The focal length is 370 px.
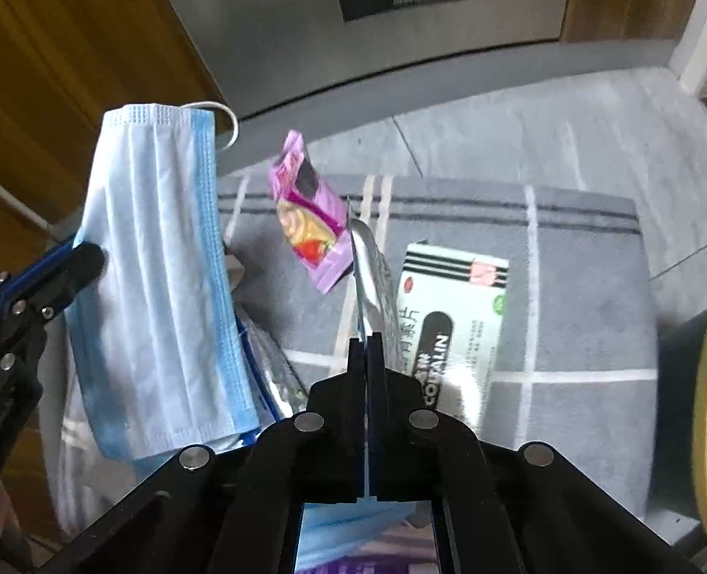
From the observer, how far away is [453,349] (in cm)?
21.9

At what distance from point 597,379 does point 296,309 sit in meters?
0.22

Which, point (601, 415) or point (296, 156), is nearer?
point (601, 415)

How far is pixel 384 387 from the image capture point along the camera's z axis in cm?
9.5

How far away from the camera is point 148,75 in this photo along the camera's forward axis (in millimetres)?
388

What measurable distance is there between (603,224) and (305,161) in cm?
23.6

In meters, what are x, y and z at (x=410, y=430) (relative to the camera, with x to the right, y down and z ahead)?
(0.012, 0.032, 0.077)

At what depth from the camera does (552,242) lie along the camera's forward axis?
0.24 meters

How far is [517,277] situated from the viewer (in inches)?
9.51

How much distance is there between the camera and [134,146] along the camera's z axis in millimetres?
136

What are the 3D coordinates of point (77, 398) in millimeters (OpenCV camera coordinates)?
(-259, 110, 264)

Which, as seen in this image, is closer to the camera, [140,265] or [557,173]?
[140,265]

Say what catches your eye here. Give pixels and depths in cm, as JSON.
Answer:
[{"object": "white medicine box", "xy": [450, 324], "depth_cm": 22.3}, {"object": "teal pill blister pack", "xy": [366, 258], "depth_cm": 14.3}, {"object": "pink snack wrapper", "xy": [306, 222], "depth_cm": 24.9}, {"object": "silver sachet", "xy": [276, 371], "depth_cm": 23.1}, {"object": "mat", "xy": [576, 294], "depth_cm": 22.8}]

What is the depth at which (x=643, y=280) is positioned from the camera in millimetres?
218

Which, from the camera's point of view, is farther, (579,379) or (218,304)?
(579,379)

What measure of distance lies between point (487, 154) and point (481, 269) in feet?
1.32

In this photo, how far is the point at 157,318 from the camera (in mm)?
155

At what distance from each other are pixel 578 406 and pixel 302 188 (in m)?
0.24
